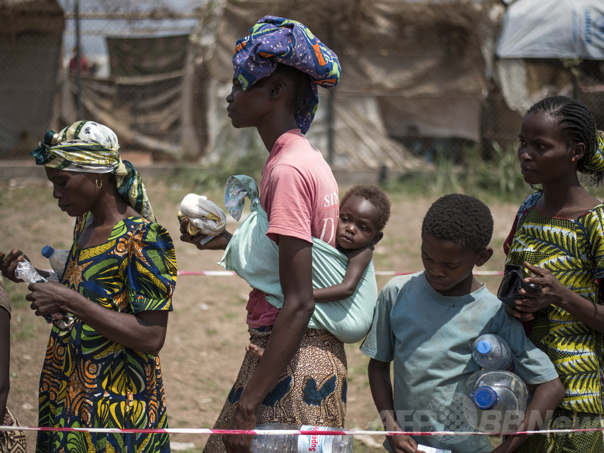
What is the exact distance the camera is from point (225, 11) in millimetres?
10188

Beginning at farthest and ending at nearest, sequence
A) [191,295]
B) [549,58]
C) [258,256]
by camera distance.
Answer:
[549,58] → [191,295] → [258,256]

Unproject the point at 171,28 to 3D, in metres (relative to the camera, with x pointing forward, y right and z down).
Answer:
(10.54, -2.38, -3.60)

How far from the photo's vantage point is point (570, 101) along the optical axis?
2335 mm

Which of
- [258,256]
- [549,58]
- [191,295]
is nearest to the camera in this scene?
[258,256]

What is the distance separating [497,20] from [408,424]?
31.3 feet

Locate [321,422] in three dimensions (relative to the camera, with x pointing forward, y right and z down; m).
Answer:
(2.13, 0.07, 0.72)

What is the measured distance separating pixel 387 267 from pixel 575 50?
5.66 metres

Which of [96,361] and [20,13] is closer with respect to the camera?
[96,361]

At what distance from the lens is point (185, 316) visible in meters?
5.94

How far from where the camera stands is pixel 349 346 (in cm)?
547

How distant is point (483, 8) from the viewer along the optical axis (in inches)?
402

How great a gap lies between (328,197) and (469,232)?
1.87 feet

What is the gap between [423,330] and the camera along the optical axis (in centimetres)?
227

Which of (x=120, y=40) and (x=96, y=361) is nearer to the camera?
(x=96, y=361)

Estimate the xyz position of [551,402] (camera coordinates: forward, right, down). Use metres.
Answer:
(2.20, 0.94, 0.66)

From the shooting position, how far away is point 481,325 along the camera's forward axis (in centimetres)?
224

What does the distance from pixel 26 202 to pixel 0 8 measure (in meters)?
3.83

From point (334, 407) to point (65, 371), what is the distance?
1102 millimetres

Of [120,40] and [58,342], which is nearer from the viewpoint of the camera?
[58,342]

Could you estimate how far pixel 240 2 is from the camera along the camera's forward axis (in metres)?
10.1

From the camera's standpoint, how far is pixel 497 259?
722 cm

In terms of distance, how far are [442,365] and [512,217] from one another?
23.3 feet
